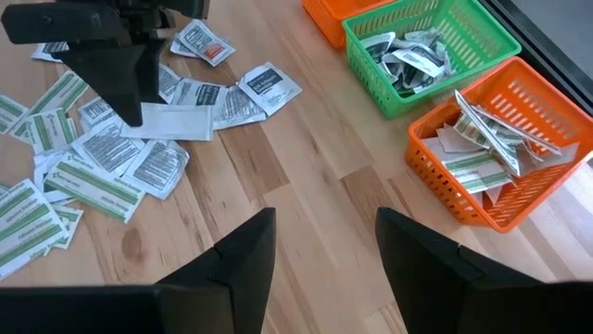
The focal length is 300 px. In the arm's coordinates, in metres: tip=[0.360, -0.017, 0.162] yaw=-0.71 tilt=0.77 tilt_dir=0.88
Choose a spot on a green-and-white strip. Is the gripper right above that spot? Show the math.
Green-and-white strip: pixel (67, 91)
Going straight down, the gripper lands at: (315, 265)
Error right in the picture: about -0.268 m
Error up in the picture: about 0.176 m
Picture right, in the arm's axes = (cos(yaw), sin(yaw)) = (cos(-0.71), sin(-0.71)) = (0.758, -0.652)
Picture up, in the arm's axes = (-sin(yaw), cos(yaw)) = (0.652, 0.758)
Move = error right * picture right + error up * picture up = -0.268 * (0.758, -0.652) + 0.176 * (0.652, 0.758) = (-0.088, 0.308) m
Target = tip + move = (0.360, -0.017) + (-0.088, 0.308) = (0.272, 0.291) m
Distance to move = sqrt((-0.088)^2 + 0.308^2) = 0.320 m
Lined up (within 0.02 m)? 0.320 >= 0.02, so no
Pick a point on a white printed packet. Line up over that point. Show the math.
White printed packet: pixel (266, 84)
Going straight down, the gripper lands at: (315, 265)
Error right in the picture: about -0.052 m
Error up in the picture: about 0.188 m
Picture right, in the arm's axes = (cos(yaw), sin(yaw)) = (cos(-0.71), sin(-0.71)) = (0.758, -0.652)
Picture up, in the arm's axes = (-sin(yaw), cos(yaw)) = (0.652, 0.758)
Move = error right * picture right + error up * picture up = -0.052 * (0.758, -0.652) + 0.188 * (0.652, 0.758) = (0.083, 0.176) m
Target = tip + move = (0.360, -0.017) + (0.083, 0.176) = (0.443, 0.159) m
Distance to move = sqrt(0.083^2 + 0.176^2) = 0.195 m
Lined up already (within 0.02 m)? 0.195 >= 0.02, so no
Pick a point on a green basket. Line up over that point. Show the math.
Green basket: pixel (480, 44)
Going straight down, the gripper lands at: (315, 265)
Error right in the picture: about 0.184 m
Error up in the picture: about 0.229 m
Picture right, in the arm's axes = (cos(yaw), sin(yaw)) = (cos(-0.71), sin(-0.71)) = (0.758, -0.652)
Picture up, in the arm's axes = (-sin(yaw), cos(yaw)) = (0.652, 0.758)
Move = error right * picture right + error up * picture up = 0.184 * (0.758, -0.652) + 0.229 * (0.652, 0.758) = (0.289, 0.054) m
Target = tip + move = (0.360, -0.017) + (0.289, 0.054) = (0.649, 0.037) m
Distance to move = sqrt(0.289^2 + 0.054^2) = 0.294 m
Lined up already (within 0.02 m)? 0.294 >= 0.02, so no
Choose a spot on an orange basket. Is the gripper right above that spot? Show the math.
Orange basket: pixel (515, 94)
Going straight down, the gripper lands at: (315, 265)
Error right in the picture: about 0.207 m
Error up in the picture: about 0.166 m
Picture right, in the arm's axes = (cos(yaw), sin(yaw)) = (cos(-0.71), sin(-0.71)) = (0.758, -0.652)
Picture up, in the arm's axes = (-sin(yaw), cos(yaw)) = (0.652, 0.758)
Move = error right * picture right + error up * picture up = 0.207 * (0.758, -0.652) + 0.166 * (0.652, 0.758) = (0.265, -0.009) m
Target = tip + move = (0.360, -0.017) + (0.265, -0.009) = (0.625, -0.026) m
Distance to move = sqrt(0.265^2 + (-0.009)^2) = 0.265 m
Lined up (within 0.02 m)? 0.265 >= 0.02, so no
